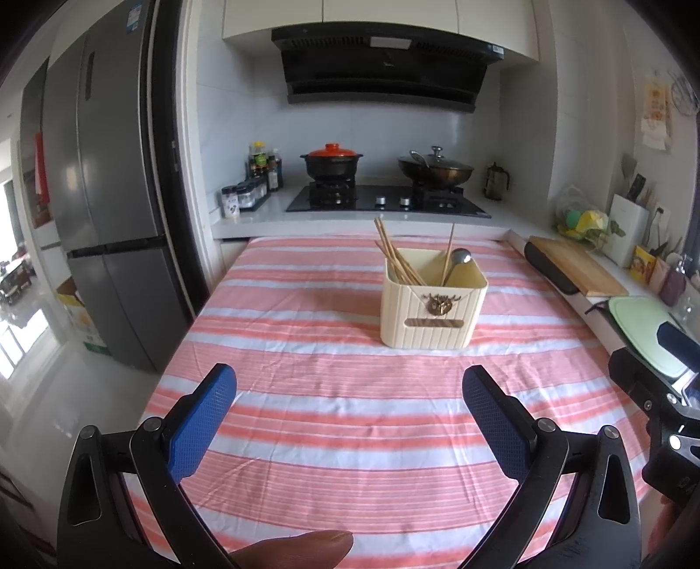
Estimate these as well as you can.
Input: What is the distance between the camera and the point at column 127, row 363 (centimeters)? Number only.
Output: 117.1
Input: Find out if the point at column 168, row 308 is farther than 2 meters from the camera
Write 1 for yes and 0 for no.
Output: 0
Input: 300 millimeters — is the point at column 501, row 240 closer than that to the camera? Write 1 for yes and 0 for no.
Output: 0
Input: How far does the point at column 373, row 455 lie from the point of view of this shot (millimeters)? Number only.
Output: 281
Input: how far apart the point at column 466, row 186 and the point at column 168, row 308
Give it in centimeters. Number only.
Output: 152.7
